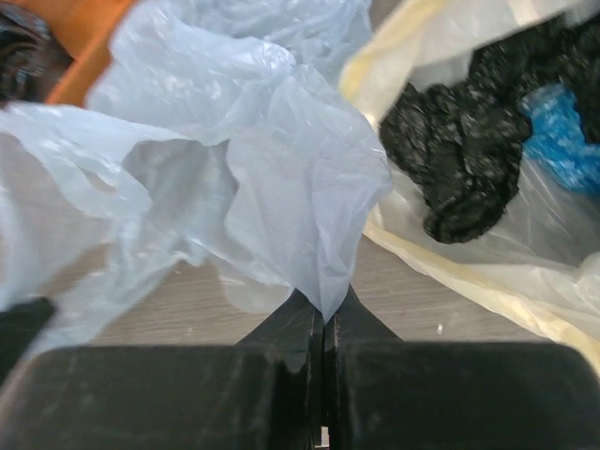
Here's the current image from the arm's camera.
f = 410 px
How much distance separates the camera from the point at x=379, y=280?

Roughly 36.6 centimeters

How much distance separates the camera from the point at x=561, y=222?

Roughly 32.9 centimeters

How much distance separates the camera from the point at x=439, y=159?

Roughly 32.4 centimeters

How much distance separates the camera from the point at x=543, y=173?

Roughly 33.5 centimeters

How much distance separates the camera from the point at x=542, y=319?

Roughly 24.3 centimeters

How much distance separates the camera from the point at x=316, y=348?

Roughly 7.8 centimeters

